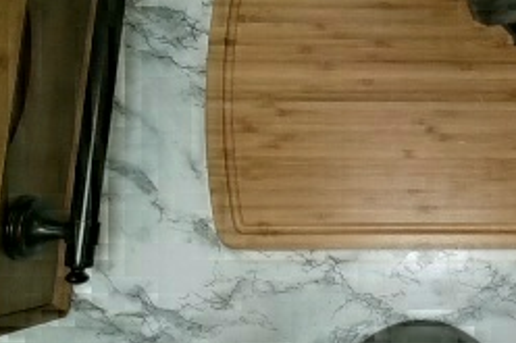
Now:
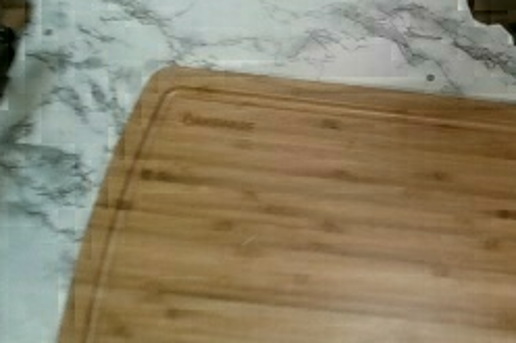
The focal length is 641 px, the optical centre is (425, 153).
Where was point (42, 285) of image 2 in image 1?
[182, 107]
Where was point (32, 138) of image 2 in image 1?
[146, 1]
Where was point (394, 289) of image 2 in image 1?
[434, 82]
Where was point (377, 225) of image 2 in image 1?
[416, 38]
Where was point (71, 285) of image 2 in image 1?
[205, 102]
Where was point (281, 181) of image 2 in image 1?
[341, 13]
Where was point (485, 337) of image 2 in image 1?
[502, 108]
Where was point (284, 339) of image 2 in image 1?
[361, 123]
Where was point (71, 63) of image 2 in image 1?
out of view
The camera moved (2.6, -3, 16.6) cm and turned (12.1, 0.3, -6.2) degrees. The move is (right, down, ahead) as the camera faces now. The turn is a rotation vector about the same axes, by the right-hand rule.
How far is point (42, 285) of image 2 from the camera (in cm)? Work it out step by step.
Match in image 1: (182, 107)
Lens distortion: small
Without the rotation = (182, 107) rotated by (-12.1, -0.3, 6.2) degrees = (177, 216)
Parallax in x = 177 - 42 = 135 px
Pixels from centre = 177 - 425 = -248 px
Depth = (focal length * move right - pixels from centre * move ahead) / parallax = (641 * 2.6 - (-248) * 16.6) / 135 = (1666.6 - (-4116.8)) / 135 = 5783.4 / 135 = 42.8 cm
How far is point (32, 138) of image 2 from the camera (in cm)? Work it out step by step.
Match in image 1: (146, 1)
Lens distortion: small
Without the rotation = (146, 1) rotated by (-12.1, -0.3, 6.2) degrees = (161, 110)
Parallax in x = 161 - 32 = 129 px
Pixels from centre = 161 - 425 = -264 px
Depth = (focal length * move right - pixels from centre * move ahead) / parallax = (641 * 2.6 - (-264) * 16.6) / 129 = (1666.6 - (-4382.4)) / 129 = 6049 / 129 = 46.9 cm
